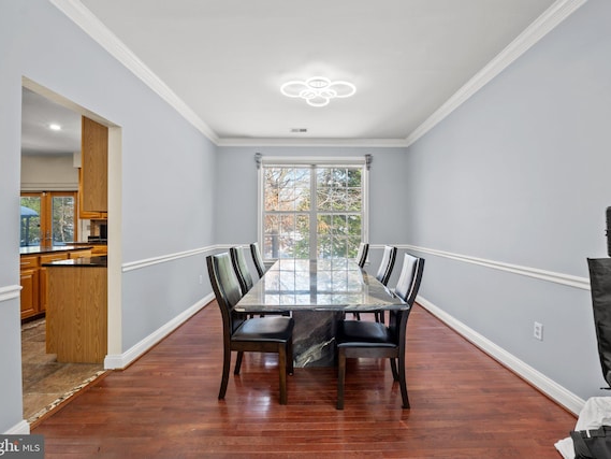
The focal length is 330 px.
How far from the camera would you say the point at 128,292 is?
278 cm

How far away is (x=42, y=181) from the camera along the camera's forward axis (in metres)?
6.22

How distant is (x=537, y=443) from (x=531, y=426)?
162mm

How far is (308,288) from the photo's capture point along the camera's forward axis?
91.5 inches

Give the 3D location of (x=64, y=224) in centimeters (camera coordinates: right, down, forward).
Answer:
(-458, -10, 633)

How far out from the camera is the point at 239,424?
1922mm

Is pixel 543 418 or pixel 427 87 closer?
pixel 543 418

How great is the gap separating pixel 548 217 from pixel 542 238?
0.15 meters

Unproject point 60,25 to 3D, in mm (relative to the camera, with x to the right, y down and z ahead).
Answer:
(-1517, -1267, 2061)

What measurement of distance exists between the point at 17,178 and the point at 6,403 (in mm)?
1156

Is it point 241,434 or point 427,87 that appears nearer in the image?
point 241,434

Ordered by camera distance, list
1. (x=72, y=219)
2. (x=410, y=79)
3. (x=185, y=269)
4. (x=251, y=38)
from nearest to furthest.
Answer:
(x=251, y=38) → (x=410, y=79) → (x=185, y=269) → (x=72, y=219)

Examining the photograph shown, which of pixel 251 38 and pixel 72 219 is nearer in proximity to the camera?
pixel 251 38

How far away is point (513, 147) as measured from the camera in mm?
2587

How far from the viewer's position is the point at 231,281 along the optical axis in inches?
94.9

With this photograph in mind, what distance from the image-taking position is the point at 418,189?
194 inches

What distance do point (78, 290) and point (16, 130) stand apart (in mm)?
1498

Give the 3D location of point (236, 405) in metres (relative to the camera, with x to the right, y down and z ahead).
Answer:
(-0.44, 1.14, 2.11)

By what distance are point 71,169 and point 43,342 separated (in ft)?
13.7

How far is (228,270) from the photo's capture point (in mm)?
2416

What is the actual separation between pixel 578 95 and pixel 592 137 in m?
0.30

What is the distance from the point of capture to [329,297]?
80.5 inches

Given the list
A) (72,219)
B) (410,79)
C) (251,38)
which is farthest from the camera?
(72,219)
